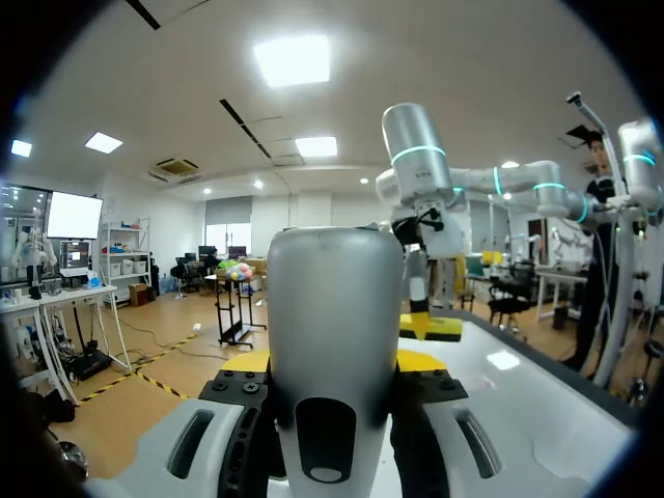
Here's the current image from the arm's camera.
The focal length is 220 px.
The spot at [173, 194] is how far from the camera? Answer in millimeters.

I'd say 4144 mm.

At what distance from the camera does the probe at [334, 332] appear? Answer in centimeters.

Maybe 6.7 cm.

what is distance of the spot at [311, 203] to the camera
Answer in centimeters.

About 491.2 cm.

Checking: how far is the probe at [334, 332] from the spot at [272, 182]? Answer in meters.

Just about 4.857 m.

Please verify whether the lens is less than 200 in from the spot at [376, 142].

yes

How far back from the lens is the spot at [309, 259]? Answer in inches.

Depth: 2.7 in.

